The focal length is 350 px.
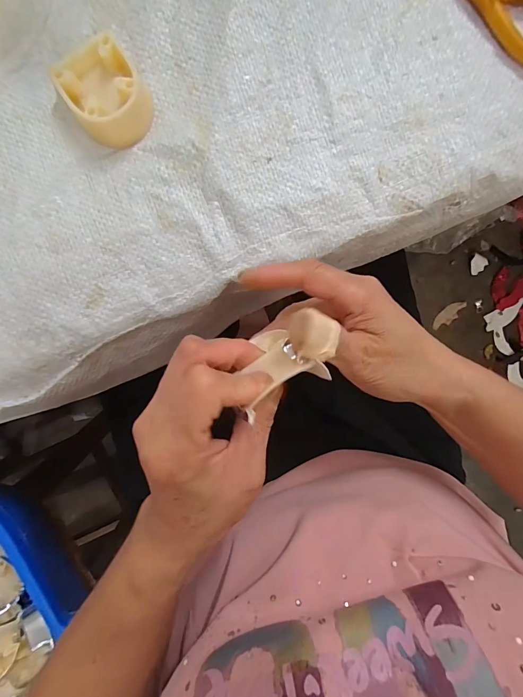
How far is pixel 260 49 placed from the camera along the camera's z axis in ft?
0.737

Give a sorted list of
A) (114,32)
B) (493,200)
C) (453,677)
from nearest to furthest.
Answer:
(453,677)
(114,32)
(493,200)

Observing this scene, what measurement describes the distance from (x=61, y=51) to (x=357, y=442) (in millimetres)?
387

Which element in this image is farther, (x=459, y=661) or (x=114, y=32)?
(x=114, y=32)

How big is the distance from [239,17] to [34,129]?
0.488 feet

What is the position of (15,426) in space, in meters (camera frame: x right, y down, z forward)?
(-0.644, 0.204, 0.915)

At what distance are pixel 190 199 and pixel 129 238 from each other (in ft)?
0.156

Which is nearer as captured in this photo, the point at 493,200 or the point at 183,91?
the point at 183,91

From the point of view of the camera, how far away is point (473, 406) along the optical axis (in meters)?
0.202

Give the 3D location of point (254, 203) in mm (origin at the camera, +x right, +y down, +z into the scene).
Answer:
(-4, -95, 229)

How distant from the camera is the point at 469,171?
0.233 meters

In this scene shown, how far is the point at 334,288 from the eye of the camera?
187mm

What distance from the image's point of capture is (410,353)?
0.189 metres

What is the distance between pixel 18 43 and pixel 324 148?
204 millimetres

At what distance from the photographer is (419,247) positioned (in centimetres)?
84.2

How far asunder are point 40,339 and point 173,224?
0.380 feet

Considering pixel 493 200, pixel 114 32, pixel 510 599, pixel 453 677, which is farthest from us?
pixel 493 200

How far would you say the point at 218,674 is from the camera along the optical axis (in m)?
0.167

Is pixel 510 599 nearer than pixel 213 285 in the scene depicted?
Yes

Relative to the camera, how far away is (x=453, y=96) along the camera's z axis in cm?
23.1

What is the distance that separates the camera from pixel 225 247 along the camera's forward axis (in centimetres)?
23.2

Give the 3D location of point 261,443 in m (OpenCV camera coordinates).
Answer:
(0.000, 0.050, 0.183)

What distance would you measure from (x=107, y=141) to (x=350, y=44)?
0.169m
